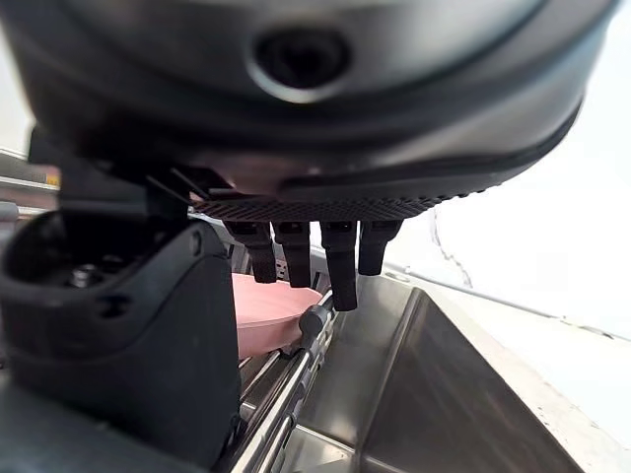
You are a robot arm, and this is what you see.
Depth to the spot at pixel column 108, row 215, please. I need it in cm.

About 5.3 centimeters.

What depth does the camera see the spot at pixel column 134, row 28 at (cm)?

About 4.1 centimeters.

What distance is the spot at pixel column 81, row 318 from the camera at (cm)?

About 4.5 centimeters.

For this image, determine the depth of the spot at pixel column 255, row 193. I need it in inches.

About 2.5 inches.

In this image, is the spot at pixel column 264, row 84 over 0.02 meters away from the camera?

Yep.

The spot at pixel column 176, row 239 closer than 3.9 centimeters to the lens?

Nope.

